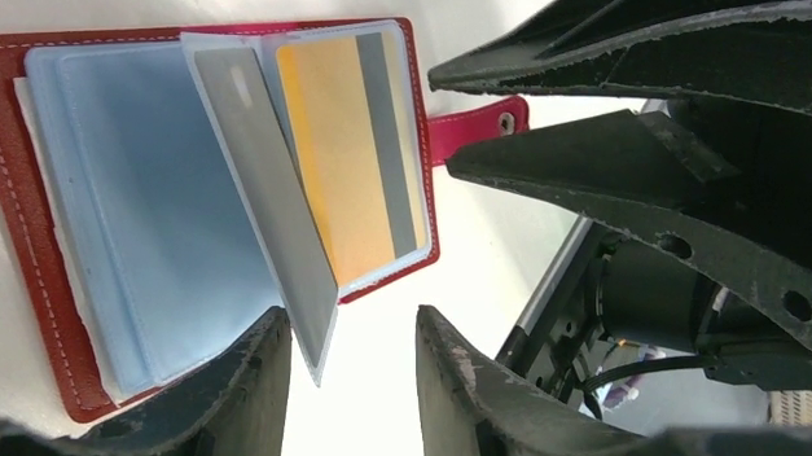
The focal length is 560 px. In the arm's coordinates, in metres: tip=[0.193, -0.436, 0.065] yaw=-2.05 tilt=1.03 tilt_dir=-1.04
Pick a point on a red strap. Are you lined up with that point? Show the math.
Red strap: at (461, 128)
Where the gripper would land if lowered straight down: (257, 297)
Gap right in the picture: about 0.095 m
Gap up in the picture: about 0.062 m
Picture right, in the arm's axes = (cos(yaw), sin(yaw)) = (cos(-2.05), sin(-2.05)) = (-0.461, -0.887)
Picture up, in the arm's axes = (-sin(yaw), cos(yaw)) = (0.887, -0.461)
Move = gap right * picture right + gap up * picture up = 0.095 * (-0.461, -0.887) + 0.062 * (0.887, -0.461) = (0.011, -0.113) m
New position = tip + move = (0.193, -0.436) + (0.011, -0.113) = (0.204, -0.549) m
Length of the move = sqrt(0.011^2 + (-0.113)^2) = 0.114 m
Lined up (within 0.02 m)? 0.114 >= 0.02, so no
